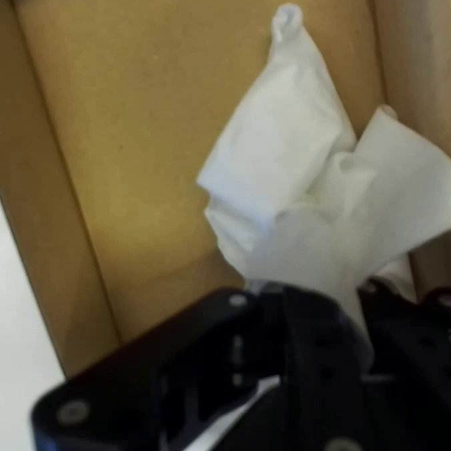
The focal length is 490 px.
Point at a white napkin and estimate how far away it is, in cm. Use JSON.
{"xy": [327, 205], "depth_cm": 14.7}
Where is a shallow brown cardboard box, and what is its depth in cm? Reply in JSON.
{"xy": [108, 58], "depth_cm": 16.8}
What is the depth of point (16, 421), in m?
0.210
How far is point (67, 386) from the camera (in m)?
0.091
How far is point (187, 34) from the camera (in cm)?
16.3
